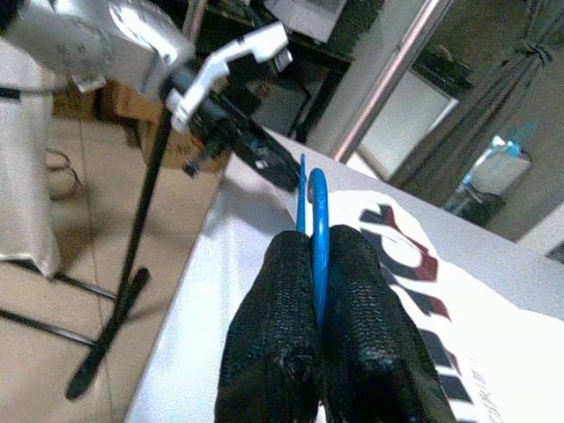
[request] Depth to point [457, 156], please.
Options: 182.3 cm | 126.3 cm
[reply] 126.3 cm
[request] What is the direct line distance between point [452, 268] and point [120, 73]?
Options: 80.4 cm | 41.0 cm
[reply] 41.0 cm
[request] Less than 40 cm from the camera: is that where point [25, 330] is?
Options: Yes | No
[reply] No
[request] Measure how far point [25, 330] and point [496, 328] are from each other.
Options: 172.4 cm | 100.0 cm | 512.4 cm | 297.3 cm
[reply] 100.0 cm
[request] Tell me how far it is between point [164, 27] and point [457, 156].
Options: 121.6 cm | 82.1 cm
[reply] 121.6 cm
